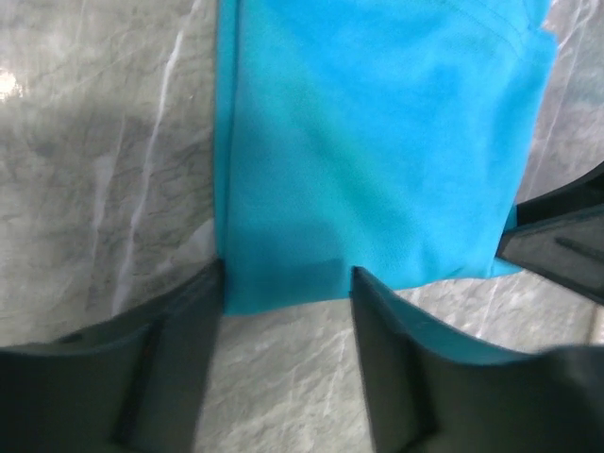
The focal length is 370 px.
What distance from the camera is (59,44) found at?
10.8cm

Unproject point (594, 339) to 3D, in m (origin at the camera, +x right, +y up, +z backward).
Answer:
(0.395, -0.149, -0.492)

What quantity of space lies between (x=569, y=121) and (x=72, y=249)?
1.279 feet

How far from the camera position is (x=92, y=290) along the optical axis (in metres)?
0.126

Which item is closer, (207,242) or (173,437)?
(173,437)

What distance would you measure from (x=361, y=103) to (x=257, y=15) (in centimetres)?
5.3

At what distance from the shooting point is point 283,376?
18.6 cm

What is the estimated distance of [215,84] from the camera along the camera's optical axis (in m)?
0.136

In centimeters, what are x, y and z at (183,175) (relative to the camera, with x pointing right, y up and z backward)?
(-4.3, 2.0, -13.7)

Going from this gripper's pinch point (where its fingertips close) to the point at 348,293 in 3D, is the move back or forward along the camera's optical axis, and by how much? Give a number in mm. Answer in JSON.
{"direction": "forward", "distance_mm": 21}

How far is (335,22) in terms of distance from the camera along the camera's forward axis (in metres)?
0.147

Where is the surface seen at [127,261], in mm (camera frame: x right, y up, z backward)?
(-62, -12, -131)

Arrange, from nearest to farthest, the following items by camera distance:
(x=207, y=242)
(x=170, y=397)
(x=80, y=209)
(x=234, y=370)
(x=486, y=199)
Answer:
(x=170, y=397) → (x=80, y=209) → (x=207, y=242) → (x=234, y=370) → (x=486, y=199)

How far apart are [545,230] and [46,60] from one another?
243 millimetres

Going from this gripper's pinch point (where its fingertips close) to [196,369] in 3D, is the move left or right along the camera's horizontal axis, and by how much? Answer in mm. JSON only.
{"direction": "left", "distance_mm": 26}

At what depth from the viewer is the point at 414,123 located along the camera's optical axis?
170mm

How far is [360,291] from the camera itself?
0.125m

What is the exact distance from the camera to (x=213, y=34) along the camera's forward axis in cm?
13.3

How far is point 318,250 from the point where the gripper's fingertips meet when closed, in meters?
0.017

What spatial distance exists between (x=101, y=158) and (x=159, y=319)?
0.208ft

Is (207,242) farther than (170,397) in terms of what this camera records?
Yes

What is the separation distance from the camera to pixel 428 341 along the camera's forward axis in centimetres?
7.6

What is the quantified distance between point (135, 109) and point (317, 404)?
0.173 m

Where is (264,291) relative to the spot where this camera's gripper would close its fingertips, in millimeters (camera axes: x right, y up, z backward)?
(-9, -7, 0)

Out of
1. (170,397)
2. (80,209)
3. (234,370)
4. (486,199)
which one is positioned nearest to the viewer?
(170,397)

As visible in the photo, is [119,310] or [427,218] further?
[427,218]

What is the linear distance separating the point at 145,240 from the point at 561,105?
345 millimetres
